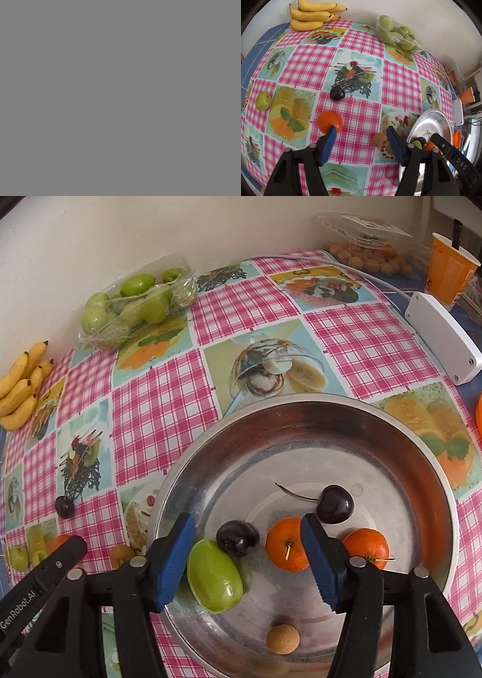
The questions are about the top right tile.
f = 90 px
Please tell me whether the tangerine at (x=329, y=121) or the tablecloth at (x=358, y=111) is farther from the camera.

the tablecloth

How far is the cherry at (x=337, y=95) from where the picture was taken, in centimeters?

about 15.5 centimeters

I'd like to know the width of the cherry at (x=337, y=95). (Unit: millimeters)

about 27 millimeters

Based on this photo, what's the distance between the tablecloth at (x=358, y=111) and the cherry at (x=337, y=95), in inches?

about 2.0 inches

